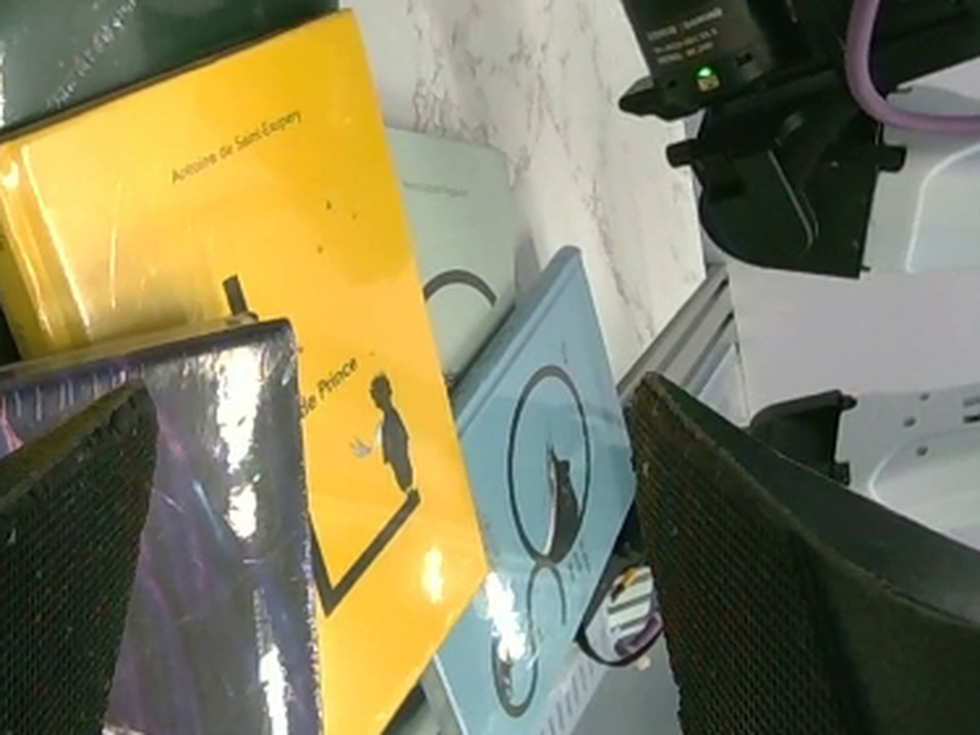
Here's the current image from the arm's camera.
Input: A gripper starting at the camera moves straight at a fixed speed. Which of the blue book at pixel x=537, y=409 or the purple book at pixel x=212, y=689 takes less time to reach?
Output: The purple book
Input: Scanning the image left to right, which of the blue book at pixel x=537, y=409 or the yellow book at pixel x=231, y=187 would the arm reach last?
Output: The blue book
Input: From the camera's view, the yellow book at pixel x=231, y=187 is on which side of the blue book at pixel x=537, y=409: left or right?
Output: Left
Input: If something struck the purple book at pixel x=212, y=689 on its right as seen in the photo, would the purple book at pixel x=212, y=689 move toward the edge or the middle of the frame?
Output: The edge
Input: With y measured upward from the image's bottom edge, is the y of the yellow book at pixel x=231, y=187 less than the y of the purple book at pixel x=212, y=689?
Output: No
